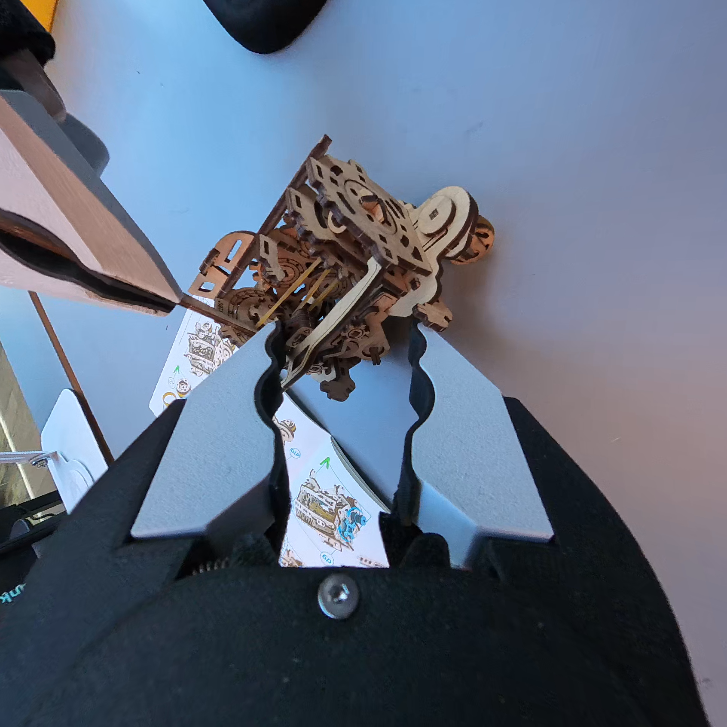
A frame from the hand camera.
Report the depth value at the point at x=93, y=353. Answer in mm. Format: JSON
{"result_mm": 355}
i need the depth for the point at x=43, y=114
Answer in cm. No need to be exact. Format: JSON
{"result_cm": 9}
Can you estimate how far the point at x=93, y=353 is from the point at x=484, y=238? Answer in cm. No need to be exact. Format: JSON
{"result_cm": 40}
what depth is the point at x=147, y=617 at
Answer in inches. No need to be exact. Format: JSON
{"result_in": 2}
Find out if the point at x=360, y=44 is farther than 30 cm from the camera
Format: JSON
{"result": false}
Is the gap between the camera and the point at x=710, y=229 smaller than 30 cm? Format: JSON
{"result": true}
